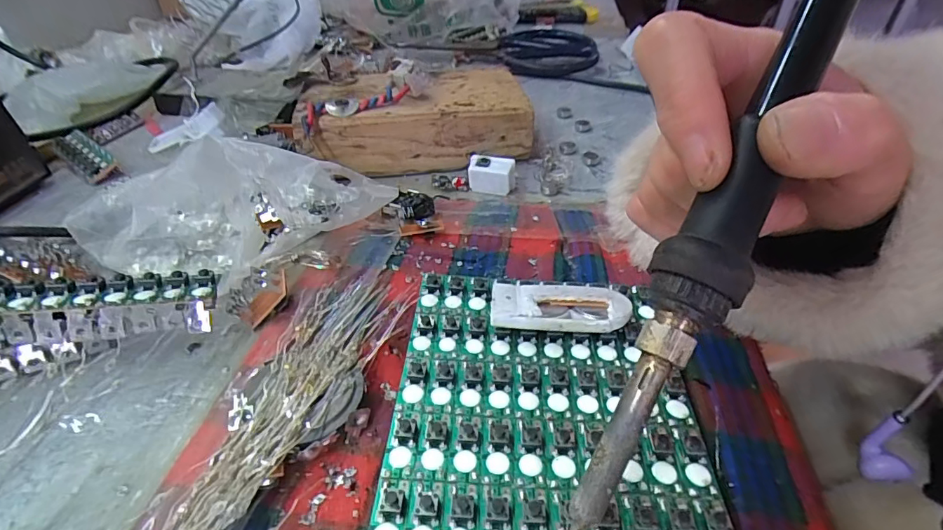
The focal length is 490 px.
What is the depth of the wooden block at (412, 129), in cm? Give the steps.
Edge pixels: (292, 130), (534, 115)
Physical span ~ 15.7 cm
Span in pixels = sqrt((534 - 292)**2 + (130 - 115)**2) = 242 px
Depth = focal length * physical span / span in pixels = 490 * 15.7 / 242 = 31.8 cm
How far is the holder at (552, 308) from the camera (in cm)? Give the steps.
Edge pixels: (490, 305), (633, 311)
Physical span ~ 5.3 cm
Span in pixels = sqrt((633 - 490)**2 + (311 - 305)**2) = 143 px
Depth = focal length * physical span / span in pixels = 490 * 5.3 / 143 = 18.2 cm
